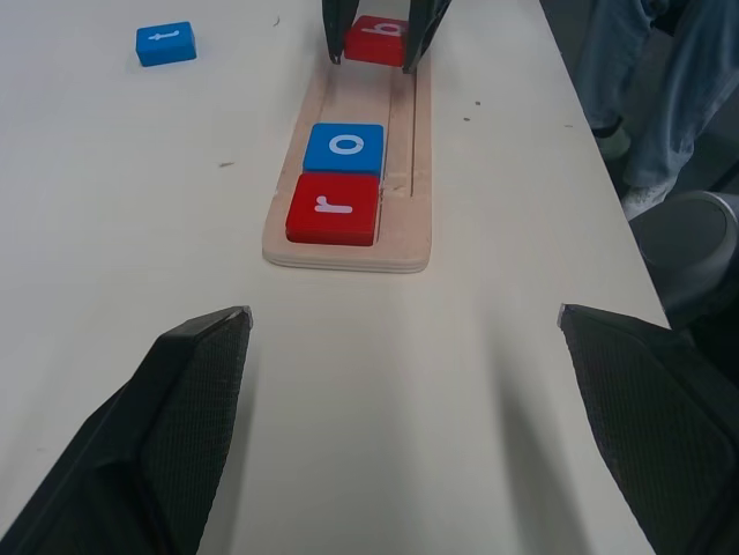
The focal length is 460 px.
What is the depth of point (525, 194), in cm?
18.5
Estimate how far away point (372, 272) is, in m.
0.160
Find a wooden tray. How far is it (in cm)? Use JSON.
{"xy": [352, 91], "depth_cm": 22.9}
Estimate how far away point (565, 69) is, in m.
0.246
